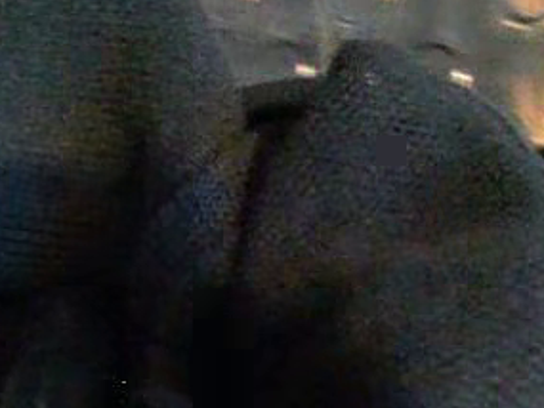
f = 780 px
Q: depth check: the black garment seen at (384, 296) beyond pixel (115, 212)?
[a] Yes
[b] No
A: [b] No
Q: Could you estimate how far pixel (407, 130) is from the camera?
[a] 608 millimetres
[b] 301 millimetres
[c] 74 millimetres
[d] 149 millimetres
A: [c] 74 millimetres
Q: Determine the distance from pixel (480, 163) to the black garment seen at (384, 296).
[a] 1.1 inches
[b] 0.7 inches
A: [b] 0.7 inches
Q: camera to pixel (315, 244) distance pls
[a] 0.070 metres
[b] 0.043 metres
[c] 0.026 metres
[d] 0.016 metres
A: [a] 0.070 metres
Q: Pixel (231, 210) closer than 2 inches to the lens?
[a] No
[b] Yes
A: [a] No
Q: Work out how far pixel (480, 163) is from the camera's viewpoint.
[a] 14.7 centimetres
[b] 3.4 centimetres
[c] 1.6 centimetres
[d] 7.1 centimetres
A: [d] 7.1 centimetres
